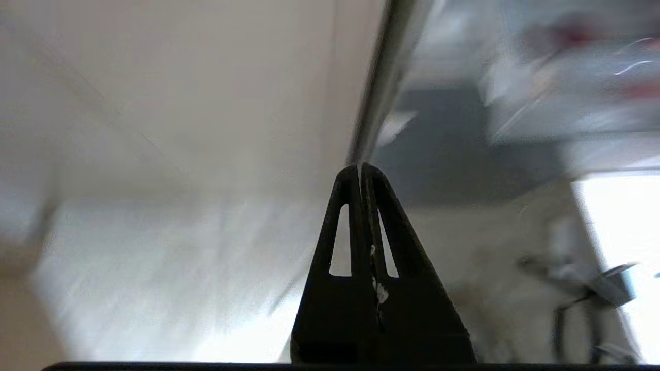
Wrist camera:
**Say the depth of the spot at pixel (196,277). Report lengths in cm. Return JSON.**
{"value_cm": 113.5}

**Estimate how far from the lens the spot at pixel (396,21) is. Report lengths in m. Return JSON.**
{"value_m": 0.522}

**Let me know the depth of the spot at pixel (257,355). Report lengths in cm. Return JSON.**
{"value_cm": 106.3}

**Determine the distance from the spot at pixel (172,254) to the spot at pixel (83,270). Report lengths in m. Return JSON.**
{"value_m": 0.292}

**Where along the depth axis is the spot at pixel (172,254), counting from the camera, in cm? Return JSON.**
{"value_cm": 115.4}

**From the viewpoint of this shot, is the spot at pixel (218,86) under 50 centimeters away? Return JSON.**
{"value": false}

